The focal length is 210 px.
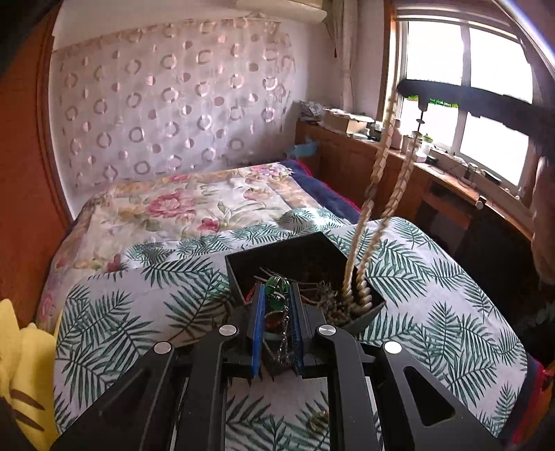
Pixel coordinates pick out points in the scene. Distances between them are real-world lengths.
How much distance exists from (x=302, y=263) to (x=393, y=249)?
18.9 cm

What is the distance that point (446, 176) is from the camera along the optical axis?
1023 mm

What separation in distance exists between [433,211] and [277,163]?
111.1 centimetres

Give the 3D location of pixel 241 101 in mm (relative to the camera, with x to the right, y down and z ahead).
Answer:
(-330, -1244, 1673)

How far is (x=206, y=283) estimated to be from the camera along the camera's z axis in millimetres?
264

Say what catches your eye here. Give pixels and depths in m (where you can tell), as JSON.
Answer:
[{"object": "thin metal chain", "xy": [285, 327]}, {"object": "cream beaded necklace", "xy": [378, 166]}, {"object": "black box", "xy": [298, 250], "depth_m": 0.264}, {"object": "window", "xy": [436, 52]}]

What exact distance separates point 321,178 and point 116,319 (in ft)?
6.403

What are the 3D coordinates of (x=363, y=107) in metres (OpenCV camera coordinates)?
(0.839, -1.255, 1.677)

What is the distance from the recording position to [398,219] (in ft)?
1.404

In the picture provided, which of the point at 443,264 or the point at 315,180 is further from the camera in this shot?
the point at 315,180

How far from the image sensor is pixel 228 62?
1388 millimetres

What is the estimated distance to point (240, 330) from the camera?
0.077 meters

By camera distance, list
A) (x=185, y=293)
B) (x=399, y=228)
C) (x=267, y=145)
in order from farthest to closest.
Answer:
(x=267, y=145)
(x=399, y=228)
(x=185, y=293)

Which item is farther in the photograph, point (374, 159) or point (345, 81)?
point (345, 81)

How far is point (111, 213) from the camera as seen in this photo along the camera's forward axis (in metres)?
0.830

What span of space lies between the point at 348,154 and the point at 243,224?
1.173m

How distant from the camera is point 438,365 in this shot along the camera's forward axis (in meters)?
0.168

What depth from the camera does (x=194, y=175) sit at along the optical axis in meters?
1.262
